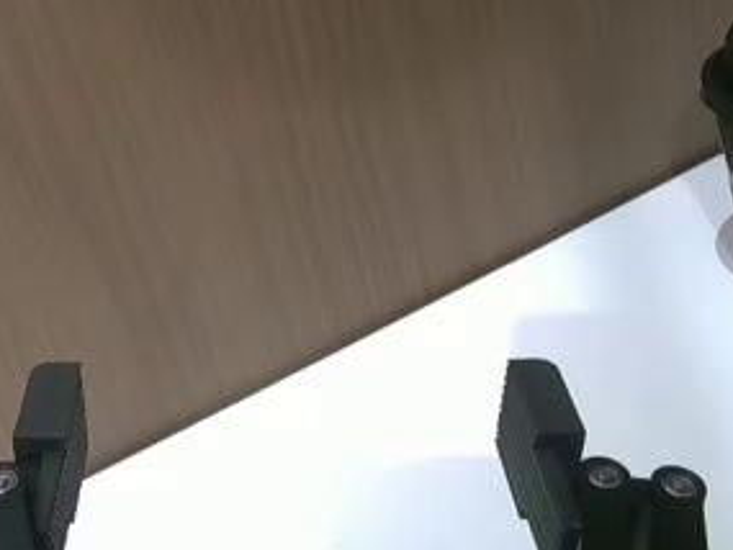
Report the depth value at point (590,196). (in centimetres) 51.3
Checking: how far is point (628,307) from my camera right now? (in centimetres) 44.6
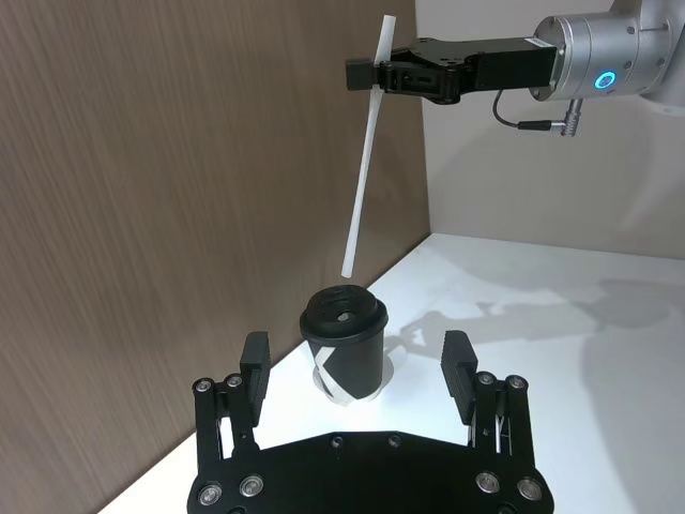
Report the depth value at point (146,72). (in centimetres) 35.6
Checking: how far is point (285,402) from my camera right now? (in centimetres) 47.0
